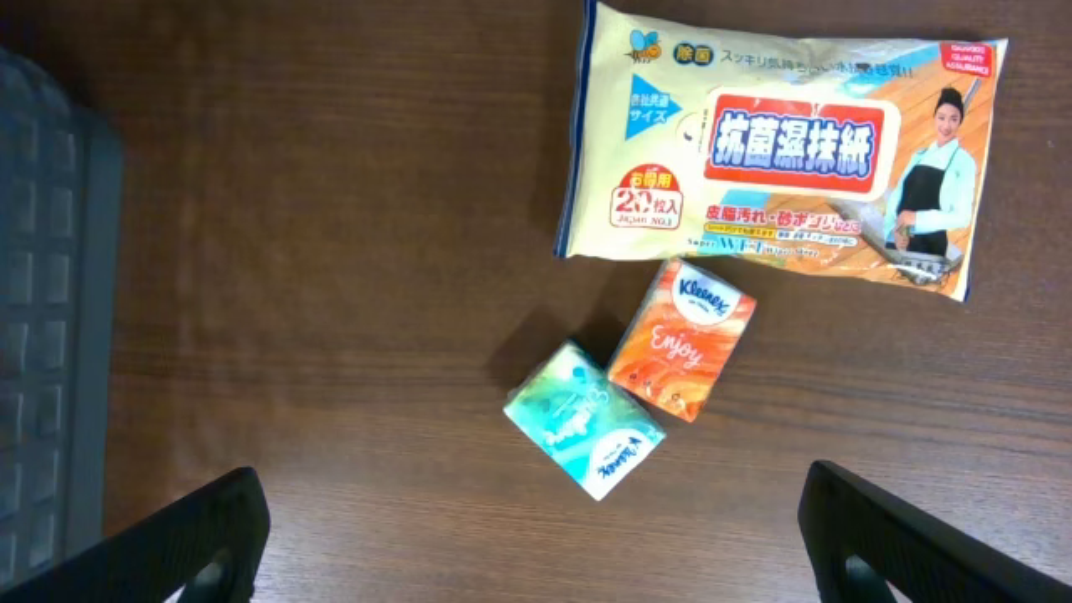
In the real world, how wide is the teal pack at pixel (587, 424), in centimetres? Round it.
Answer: 5 centimetres.
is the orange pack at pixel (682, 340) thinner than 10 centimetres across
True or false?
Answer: True.
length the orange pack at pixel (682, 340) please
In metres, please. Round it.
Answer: 0.07 metres.
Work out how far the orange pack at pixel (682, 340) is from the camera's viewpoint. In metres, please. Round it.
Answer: 0.29 metres.
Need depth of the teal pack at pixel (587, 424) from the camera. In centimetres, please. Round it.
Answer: 29 centimetres.
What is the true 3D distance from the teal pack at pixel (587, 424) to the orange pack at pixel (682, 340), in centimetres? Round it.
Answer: 7 centimetres.
